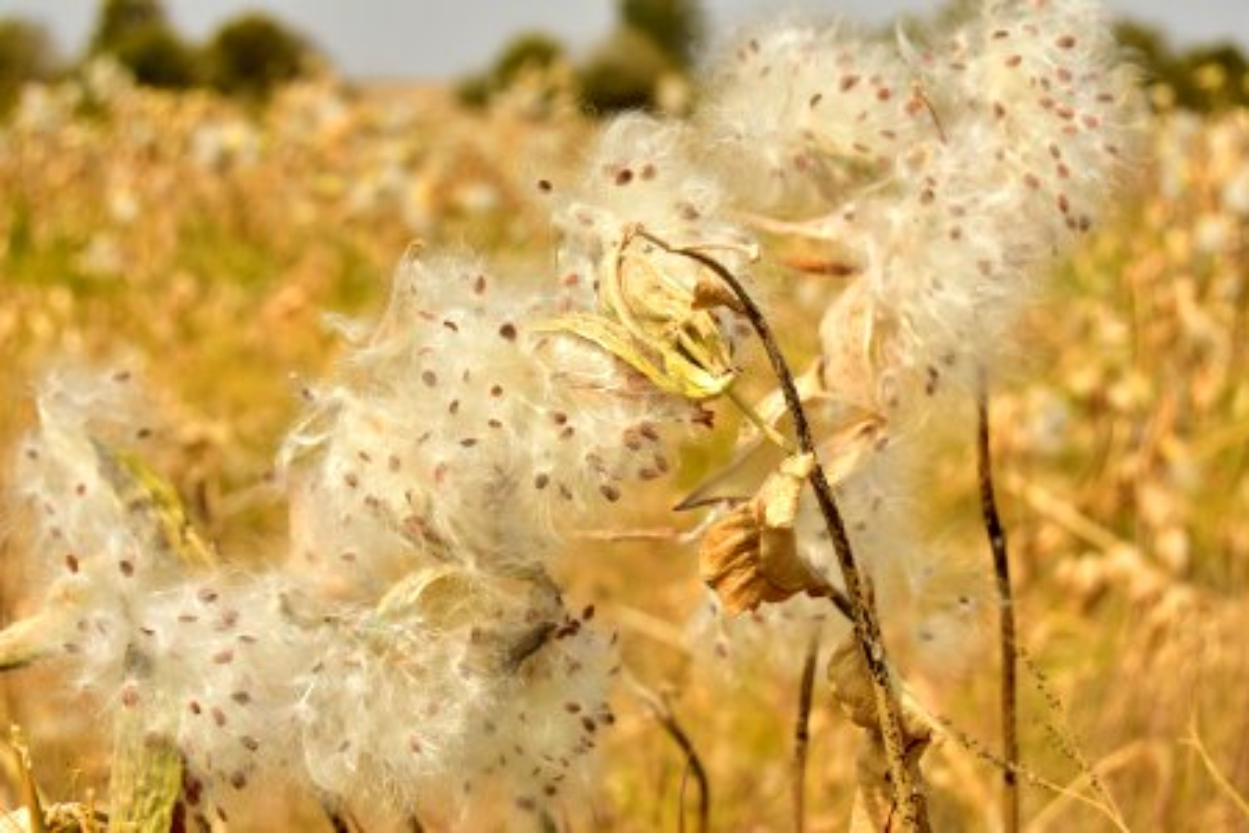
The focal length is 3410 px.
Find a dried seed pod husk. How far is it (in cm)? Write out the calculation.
Pixel: (653, 323)
Edge pixels: (600, 273), (725, 387)
Size in pixels = sqrt((725 - 600)**2 + (387 - 273)**2) = 169 px
Real size ~ 6.0 cm
Depth = focal length * real size / size in pixels = 3410 * 6.0 / 169 = 121.1 cm
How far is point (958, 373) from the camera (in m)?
1.407
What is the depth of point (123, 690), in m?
1.279
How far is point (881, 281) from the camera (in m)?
1.388
